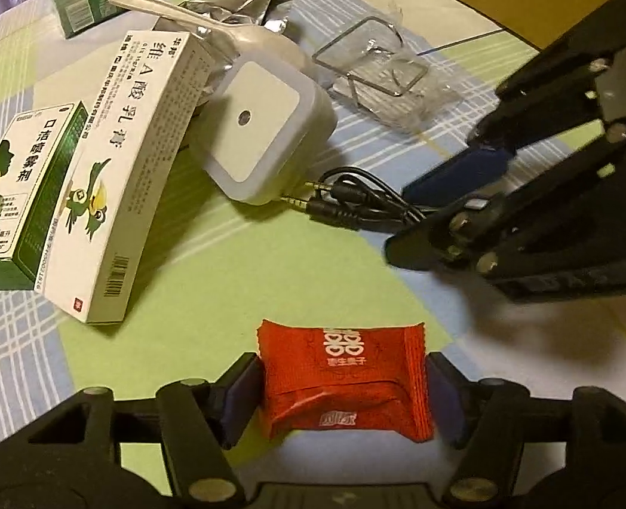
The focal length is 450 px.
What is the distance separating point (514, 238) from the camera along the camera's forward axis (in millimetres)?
120

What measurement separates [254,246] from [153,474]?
10.6 cm

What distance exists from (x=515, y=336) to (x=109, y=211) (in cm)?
16.6

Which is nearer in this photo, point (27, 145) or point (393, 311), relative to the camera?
point (393, 311)

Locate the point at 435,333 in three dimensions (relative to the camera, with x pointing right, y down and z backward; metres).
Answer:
(0.048, 0.031, -0.169)

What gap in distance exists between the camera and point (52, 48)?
1.068 ft

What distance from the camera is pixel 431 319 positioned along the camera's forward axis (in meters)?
0.173

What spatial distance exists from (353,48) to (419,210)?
149 mm

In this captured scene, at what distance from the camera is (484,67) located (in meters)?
0.272

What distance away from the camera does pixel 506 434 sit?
7.4 cm

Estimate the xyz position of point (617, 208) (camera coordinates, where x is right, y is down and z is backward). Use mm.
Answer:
(71, -11, -87)

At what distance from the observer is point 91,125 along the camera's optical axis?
16.4cm

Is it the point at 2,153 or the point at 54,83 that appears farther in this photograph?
the point at 54,83

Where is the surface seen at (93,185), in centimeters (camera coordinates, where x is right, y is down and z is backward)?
(-8.6, -2.7, -15.9)

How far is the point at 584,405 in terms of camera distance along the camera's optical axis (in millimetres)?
78

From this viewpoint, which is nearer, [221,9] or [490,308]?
[490,308]

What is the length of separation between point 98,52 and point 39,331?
0.244 meters

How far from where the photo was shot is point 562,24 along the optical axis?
25.3 centimetres

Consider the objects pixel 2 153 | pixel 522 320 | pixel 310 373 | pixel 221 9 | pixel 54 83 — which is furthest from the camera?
pixel 54 83

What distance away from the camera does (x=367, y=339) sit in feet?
0.479

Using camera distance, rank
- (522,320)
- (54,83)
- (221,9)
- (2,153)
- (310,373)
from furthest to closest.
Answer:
(54,83), (221,9), (2,153), (522,320), (310,373)

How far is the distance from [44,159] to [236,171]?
109 mm

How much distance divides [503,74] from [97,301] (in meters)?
0.276
